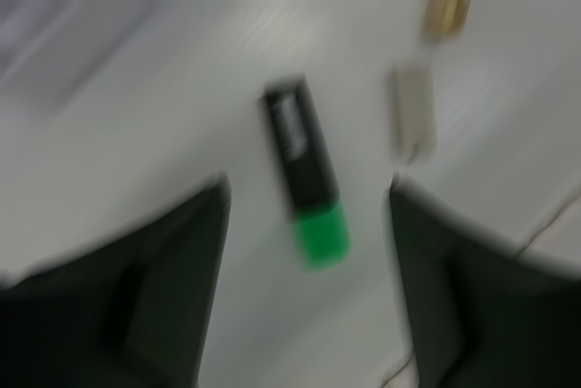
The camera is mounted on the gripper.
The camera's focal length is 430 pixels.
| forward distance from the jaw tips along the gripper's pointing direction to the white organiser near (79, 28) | 7.1cm |
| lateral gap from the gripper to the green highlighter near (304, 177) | Left: 0.4cm |
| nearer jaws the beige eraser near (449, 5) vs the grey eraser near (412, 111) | The grey eraser |
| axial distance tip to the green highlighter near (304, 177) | 5.6cm |
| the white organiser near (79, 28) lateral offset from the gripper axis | Left: 9.6cm |
